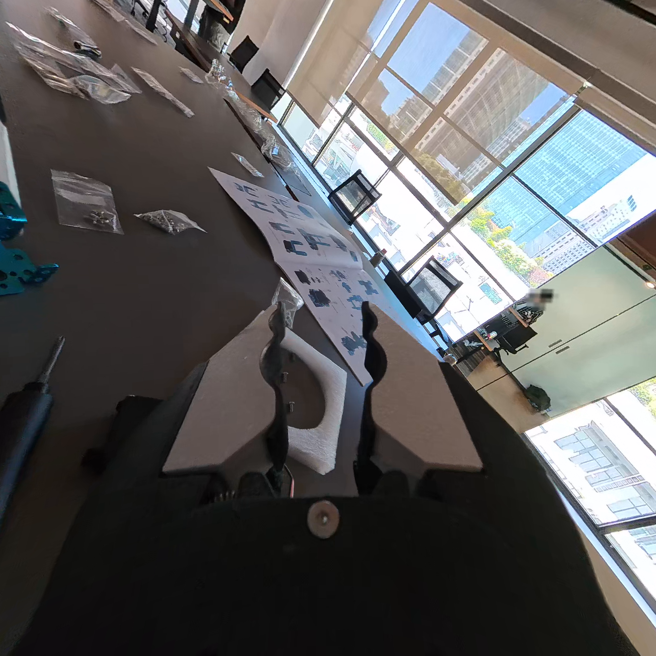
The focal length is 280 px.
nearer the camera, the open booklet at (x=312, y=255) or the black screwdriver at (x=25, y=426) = The black screwdriver.
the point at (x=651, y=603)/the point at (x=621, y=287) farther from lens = The point at (x=651, y=603).
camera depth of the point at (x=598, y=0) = 2.28 m.
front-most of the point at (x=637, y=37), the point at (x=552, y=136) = The point at (x=637, y=37).
